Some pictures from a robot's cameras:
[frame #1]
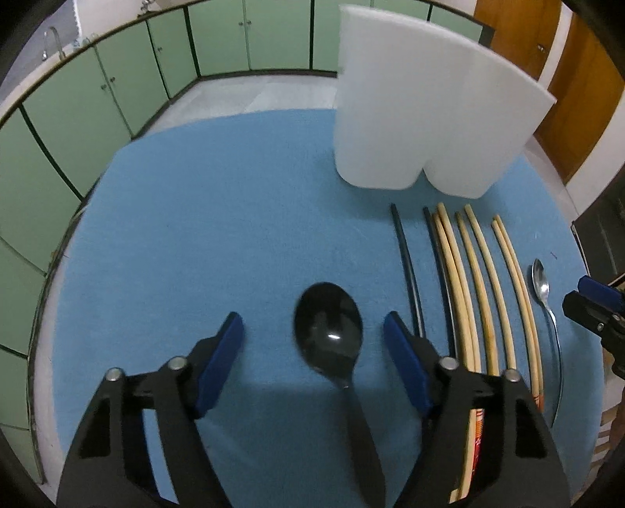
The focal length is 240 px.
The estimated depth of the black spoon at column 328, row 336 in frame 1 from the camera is 4.1 inches.
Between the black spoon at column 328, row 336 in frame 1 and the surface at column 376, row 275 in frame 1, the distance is 2.0 inches.
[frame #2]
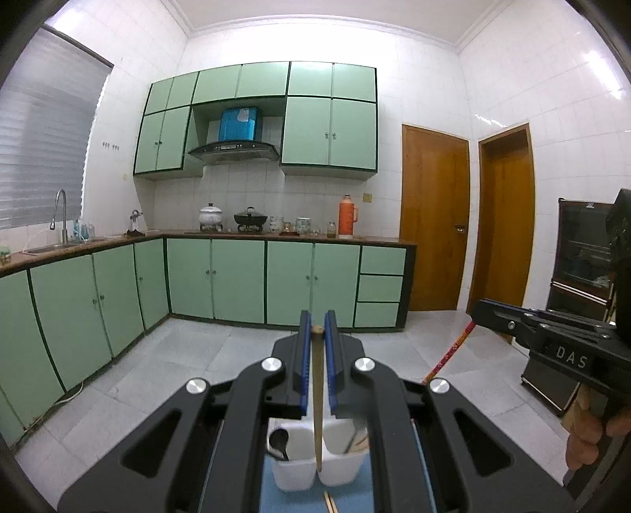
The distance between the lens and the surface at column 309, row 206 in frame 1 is 6.2 inches.
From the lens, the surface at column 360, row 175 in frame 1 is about 5.9 inches away.
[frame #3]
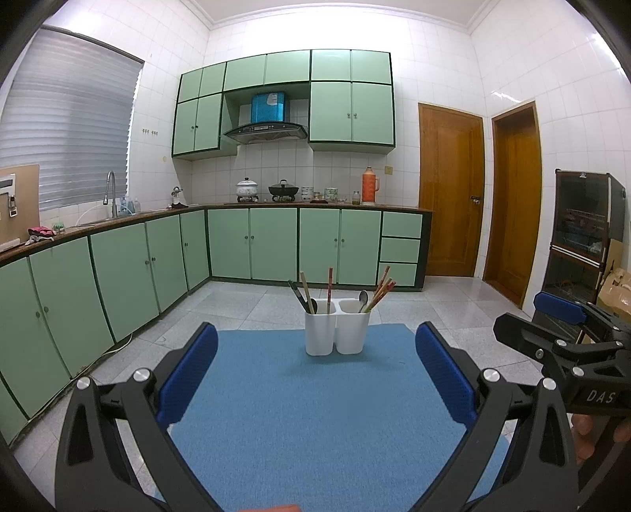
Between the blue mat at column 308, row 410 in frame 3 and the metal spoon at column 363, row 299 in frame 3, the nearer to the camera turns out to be the blue mat.
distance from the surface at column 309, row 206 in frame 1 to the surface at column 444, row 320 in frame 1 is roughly 4.4 inches
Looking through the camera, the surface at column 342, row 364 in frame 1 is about 4.0 inches away.
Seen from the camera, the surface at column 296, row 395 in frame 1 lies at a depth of 4.1 inches.
